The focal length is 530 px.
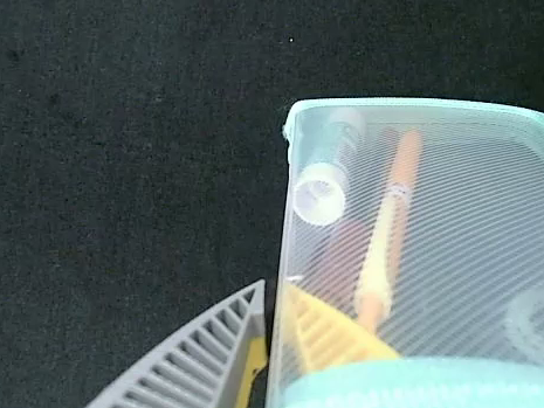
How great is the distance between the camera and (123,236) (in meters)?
0.242

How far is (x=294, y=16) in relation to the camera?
0.762ft

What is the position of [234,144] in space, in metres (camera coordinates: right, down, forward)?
(-0.017, -0.026, 0.237)

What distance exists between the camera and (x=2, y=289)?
0.246 meters

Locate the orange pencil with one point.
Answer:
(386, 220)

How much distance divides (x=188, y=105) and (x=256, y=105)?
0.098ft

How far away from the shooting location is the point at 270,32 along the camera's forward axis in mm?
233

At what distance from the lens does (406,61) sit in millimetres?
231

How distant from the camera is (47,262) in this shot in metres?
0.244

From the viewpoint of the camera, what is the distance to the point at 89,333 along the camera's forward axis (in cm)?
24.6

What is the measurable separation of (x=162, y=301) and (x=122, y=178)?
58mm

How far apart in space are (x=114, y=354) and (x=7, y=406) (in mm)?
55

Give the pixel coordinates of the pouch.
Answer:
[500, 243]

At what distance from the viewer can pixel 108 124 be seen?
0.239m

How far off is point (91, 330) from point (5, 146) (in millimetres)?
90

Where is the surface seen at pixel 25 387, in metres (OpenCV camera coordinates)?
(-0.113, 0.084, 0.249)

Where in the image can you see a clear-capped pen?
[323,180]
